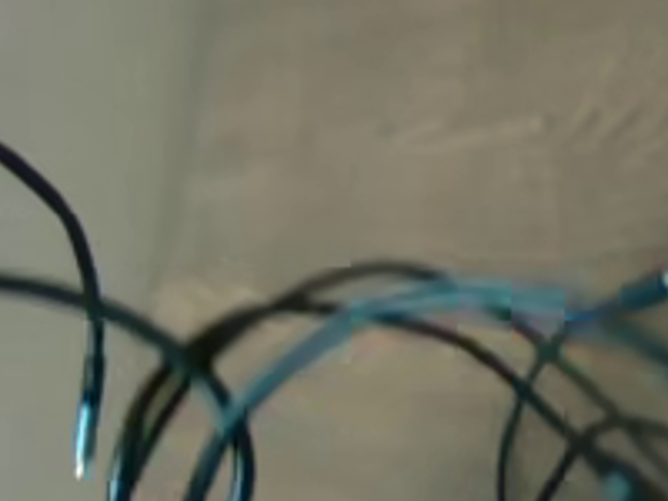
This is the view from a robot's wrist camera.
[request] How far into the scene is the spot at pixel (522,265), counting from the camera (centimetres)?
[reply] Approx. 58.1 cm.
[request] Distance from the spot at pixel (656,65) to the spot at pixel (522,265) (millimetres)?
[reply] Approx. 128 mm.
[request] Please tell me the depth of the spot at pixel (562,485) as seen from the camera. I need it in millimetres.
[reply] Approx. 521 mm.
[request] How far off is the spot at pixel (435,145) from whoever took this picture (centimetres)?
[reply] Approx. 67.4 cm.
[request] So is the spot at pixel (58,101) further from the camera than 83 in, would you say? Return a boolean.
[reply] False
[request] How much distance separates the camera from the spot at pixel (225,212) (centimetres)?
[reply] Approx. 90.9 cm.
